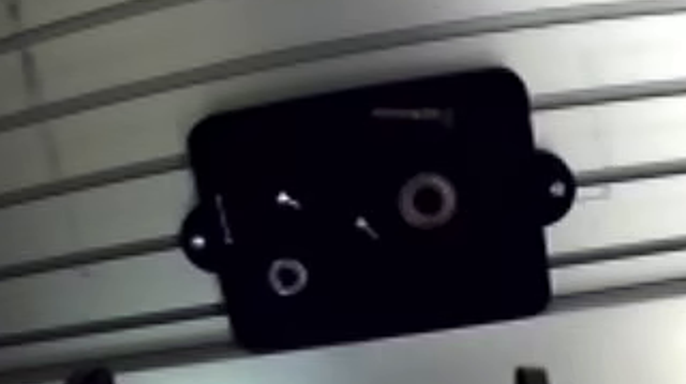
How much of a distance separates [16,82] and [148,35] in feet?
0.324

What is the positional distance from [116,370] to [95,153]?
0.487ft

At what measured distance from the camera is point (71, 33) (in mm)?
492

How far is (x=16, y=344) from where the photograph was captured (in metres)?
0.560

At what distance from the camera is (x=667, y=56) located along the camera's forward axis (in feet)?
1.495

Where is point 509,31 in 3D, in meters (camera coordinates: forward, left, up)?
(0.465, -0.094, 0.094)

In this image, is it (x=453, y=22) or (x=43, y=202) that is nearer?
(x=453, y=22)

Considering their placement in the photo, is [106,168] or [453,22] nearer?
[453,22]

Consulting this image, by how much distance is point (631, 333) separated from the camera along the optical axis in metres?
0.498

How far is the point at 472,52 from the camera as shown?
0.470 m

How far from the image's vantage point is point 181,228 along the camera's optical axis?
1.669ft

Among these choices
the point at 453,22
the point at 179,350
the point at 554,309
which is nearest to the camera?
the point at 453,22

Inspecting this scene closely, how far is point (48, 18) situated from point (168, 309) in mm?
208

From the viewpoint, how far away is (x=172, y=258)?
1.725ft

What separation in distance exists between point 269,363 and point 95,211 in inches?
5.98

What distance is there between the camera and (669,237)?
0.485m

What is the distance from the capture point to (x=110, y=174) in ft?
1.697

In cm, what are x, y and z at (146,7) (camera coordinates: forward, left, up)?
(48.8, 12.2, 11.4)

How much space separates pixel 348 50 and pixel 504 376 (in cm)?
22.8

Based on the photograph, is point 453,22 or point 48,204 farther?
point 48,204

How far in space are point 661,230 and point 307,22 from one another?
25.0 centimetres

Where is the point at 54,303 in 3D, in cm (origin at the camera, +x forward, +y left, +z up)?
(54.5, 20.2, -7.3)

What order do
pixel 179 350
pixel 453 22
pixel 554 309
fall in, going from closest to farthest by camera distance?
pixel 453 22, pixel 554 309, pixel 179 350
